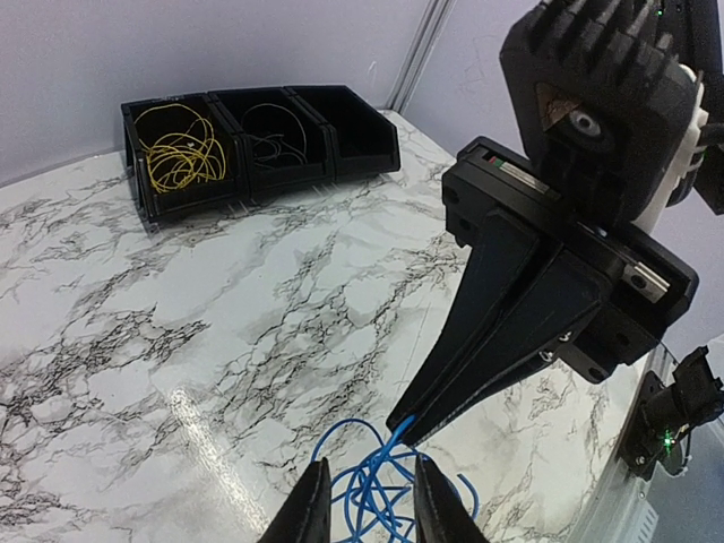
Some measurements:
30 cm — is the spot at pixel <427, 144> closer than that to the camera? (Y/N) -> N
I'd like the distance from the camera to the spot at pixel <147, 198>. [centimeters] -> 34.0 cm, roughly.
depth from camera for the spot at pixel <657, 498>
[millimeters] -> Roughly 342 mm from the viewpoint.
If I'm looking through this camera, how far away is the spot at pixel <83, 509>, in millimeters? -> Roughly 190 mm from the viewpoint.
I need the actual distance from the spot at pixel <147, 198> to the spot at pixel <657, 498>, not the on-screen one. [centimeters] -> Around 70.6 cm.
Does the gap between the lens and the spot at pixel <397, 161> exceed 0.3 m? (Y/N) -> Y
